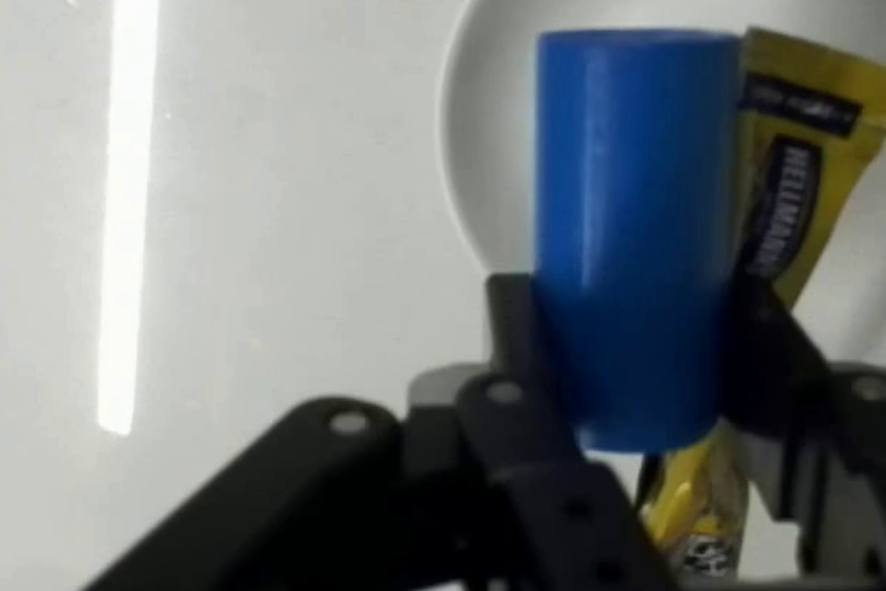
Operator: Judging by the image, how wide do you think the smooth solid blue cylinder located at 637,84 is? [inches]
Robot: Looks like 1.1 inches.
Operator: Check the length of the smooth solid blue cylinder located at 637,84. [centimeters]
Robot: It measures roughly 6.1 centimeters.
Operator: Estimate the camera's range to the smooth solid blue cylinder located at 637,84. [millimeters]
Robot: It's about 147 millimeters away.
